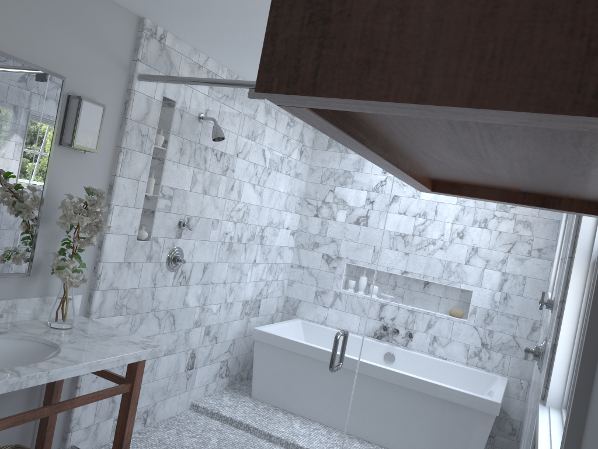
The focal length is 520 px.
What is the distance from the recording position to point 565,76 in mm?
329

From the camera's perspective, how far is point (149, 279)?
541 centimetres

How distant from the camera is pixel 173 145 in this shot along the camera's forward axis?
6.26 m

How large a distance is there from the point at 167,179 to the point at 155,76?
3293mm

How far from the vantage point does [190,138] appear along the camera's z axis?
251 inches

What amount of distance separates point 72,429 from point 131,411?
70cm

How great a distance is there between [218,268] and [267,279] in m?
0.72

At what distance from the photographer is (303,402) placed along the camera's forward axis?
5087 mm

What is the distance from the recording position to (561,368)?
70.4 inches

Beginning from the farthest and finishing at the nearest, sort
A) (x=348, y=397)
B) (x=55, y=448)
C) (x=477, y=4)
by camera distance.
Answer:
(x=348, y=397), (x=55, y=448), (x=477, y=4)

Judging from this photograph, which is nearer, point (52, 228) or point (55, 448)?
point (52, 228)

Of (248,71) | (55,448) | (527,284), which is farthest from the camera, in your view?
(527,284)

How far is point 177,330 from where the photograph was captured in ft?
17.3

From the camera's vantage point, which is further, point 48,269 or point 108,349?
point 48,269

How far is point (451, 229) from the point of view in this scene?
21.3 feet

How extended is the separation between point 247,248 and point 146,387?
1892mm

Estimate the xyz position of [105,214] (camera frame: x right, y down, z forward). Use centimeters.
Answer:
(-107, -5, 288)

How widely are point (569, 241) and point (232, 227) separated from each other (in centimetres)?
353

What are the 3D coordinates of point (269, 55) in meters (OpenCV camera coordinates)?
(-0.02, -0.14, 0.42)

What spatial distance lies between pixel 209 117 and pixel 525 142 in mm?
6268

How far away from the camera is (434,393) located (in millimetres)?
4948

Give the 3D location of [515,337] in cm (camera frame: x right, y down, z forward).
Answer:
(246, 128, 588)

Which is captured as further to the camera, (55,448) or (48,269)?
(55,448)
